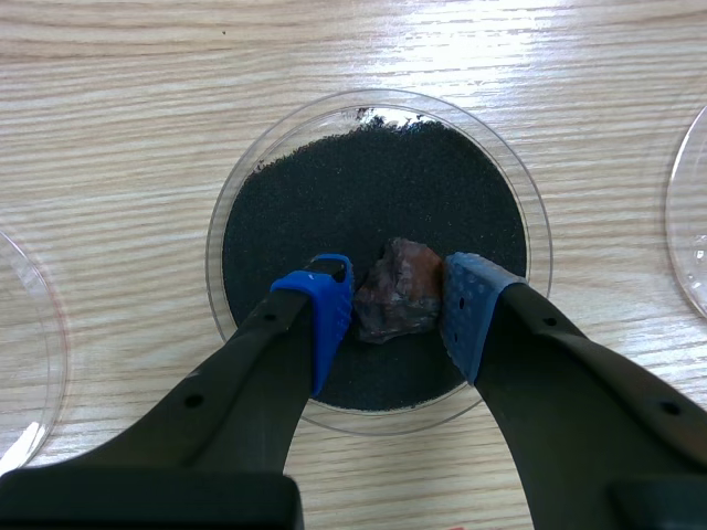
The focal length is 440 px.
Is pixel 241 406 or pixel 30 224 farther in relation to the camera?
pixel 30 224

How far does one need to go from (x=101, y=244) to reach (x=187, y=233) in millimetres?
24

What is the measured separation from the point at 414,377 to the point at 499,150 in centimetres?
7.0

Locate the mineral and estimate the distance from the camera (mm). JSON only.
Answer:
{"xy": [397, 304], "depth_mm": 135}

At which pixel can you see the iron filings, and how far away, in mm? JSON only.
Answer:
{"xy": [365, 199], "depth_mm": 122}

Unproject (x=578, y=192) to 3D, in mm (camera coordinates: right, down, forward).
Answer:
(65, -24, 128)

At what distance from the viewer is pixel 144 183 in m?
0.12

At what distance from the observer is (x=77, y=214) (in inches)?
4.73

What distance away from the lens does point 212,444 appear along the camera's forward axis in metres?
0.07

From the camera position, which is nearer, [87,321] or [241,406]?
[241,406]

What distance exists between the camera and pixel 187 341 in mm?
125

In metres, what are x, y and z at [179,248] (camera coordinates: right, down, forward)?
(-0.050, -0.007, 0.122)

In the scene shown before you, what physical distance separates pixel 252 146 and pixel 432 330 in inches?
2.91

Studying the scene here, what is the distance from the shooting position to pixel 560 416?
8.9 centimetres

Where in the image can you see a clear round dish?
(212, 236)

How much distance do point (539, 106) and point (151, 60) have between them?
0.360 ft

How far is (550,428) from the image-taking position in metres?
0.09

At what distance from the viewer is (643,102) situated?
0.13 metres

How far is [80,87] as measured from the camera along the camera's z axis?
0.385 feet
